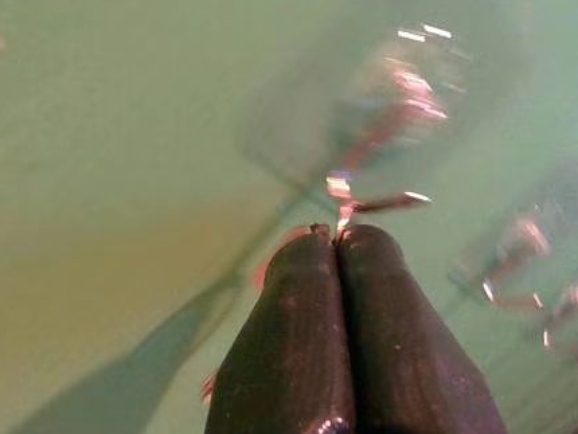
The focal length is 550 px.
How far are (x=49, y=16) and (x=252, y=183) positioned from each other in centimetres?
5.4

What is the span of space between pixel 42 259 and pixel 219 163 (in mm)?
40

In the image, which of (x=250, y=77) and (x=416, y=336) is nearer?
(x=416, y=336)

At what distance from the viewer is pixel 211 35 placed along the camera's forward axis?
0.09m

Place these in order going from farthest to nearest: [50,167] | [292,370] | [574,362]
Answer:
[574,362]
[50,167]
[292,370]

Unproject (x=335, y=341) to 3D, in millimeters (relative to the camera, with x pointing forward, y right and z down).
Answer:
(67, 6, 15)

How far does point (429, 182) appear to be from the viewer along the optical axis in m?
0.15

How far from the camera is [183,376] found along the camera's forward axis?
155 mm

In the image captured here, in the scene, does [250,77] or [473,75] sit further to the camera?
[473,75]

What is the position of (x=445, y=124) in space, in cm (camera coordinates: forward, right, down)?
(13.6, 3.9, -2.3)

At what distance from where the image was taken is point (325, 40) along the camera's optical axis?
0.10 meters

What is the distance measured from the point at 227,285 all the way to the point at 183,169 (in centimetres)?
4.0

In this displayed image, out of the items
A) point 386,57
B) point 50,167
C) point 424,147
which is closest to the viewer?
point 50,167

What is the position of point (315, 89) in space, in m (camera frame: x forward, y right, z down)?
(0.111, 0.005, -0.026)

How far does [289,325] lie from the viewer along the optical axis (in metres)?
0.07

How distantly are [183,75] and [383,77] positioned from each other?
0.04 m

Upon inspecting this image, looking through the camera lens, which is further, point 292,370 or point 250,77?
point 250,77

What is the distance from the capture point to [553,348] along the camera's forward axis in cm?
32.6

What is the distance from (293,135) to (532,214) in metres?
0.12

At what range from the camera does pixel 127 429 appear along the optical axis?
0.521 ft

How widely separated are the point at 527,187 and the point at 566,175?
0.02m

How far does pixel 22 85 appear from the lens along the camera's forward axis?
0.273 ft

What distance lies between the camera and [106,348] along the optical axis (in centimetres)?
13.2
